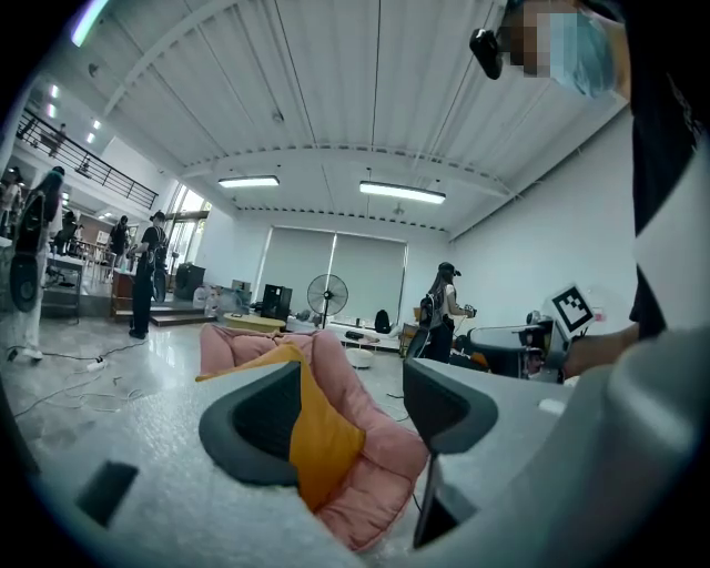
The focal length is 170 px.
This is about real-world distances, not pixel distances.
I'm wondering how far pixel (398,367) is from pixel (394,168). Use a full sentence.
The actual distance between pixel (394,168) and pixel (398,367) is close to 305.7 cm.
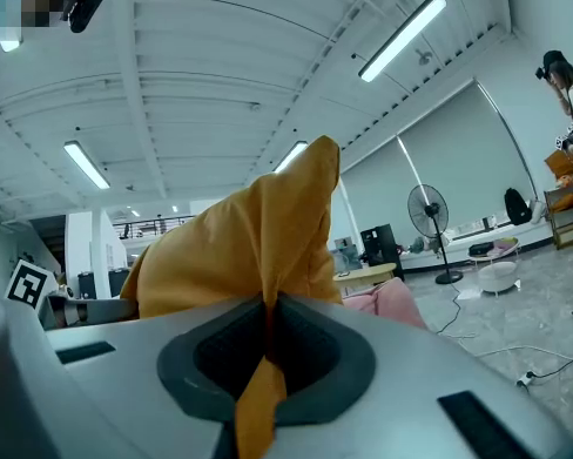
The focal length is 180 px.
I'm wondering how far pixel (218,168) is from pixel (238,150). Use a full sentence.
The actual distance between pixel (238,150) and pixel (218,168) is close to 66.0 cm.
